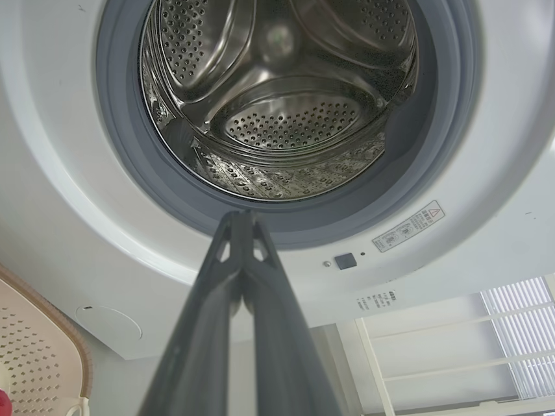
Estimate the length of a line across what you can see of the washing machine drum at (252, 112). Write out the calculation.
True span ~ 33.4 cm
Opposite edges: (102, 112), (459, 112)
Span in pixels = 459 - 102 = 357 px
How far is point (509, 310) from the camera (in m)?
1.923
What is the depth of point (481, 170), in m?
0.307
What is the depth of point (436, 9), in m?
0.236
